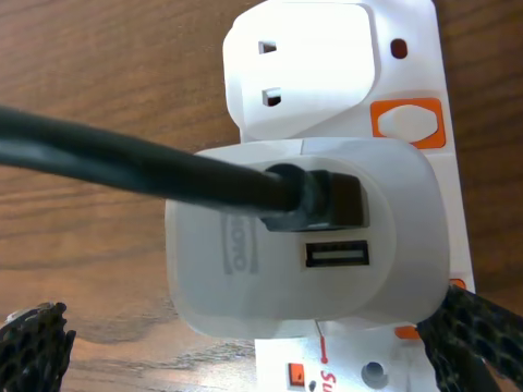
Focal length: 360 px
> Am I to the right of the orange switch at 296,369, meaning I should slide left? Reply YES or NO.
NO
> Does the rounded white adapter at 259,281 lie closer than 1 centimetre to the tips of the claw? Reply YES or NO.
NO
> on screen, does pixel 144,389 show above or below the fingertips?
below
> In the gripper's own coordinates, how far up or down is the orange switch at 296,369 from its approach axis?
25 mm down
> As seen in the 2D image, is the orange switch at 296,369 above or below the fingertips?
below
